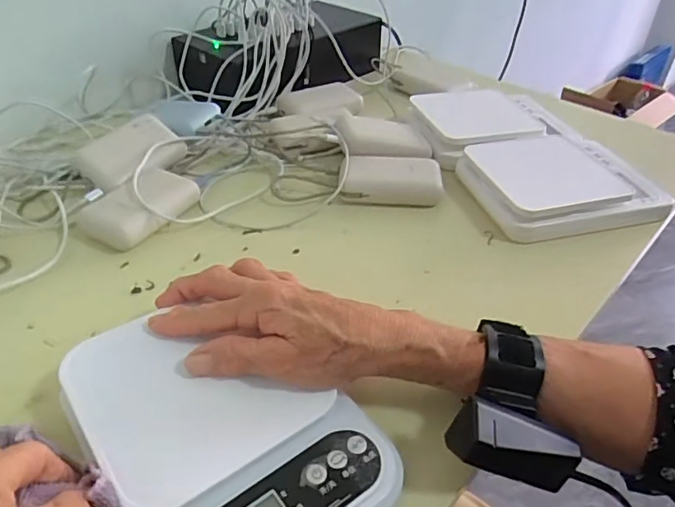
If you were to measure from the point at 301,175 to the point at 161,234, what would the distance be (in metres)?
0.16

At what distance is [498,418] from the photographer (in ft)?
0.95

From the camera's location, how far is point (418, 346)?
0.31 m

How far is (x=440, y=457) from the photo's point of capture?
321 mm

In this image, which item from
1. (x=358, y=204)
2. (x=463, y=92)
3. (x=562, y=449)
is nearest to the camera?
(x=562, y=449)

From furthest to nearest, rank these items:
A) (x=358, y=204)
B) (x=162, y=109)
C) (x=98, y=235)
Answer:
(x=162, y=109) → (x=358, y=204) → (x=98, y=235)

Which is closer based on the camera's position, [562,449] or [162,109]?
[562,449]

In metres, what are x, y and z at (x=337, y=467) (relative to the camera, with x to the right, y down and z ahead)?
(0.000, 0.119, 0.293)

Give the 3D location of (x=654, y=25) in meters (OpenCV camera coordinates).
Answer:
(1.411, -1.018, 2.347)

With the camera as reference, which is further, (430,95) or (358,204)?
(430,95)

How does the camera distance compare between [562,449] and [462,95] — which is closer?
[562,449]

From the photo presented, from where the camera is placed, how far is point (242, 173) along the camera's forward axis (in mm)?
569

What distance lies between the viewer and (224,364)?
0.32m

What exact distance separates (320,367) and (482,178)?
0.30 metres

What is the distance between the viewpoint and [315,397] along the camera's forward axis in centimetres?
31.7

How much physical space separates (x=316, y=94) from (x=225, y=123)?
0.14 meters

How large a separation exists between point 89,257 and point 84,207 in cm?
5.5

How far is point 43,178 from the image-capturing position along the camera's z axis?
53.2 cm

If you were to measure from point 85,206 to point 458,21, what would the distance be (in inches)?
45.91

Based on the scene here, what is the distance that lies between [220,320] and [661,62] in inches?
97.95

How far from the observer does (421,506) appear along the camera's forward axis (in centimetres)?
29.8

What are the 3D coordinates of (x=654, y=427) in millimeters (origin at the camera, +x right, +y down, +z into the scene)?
(181, 99, 300)

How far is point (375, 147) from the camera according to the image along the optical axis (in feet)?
1.83
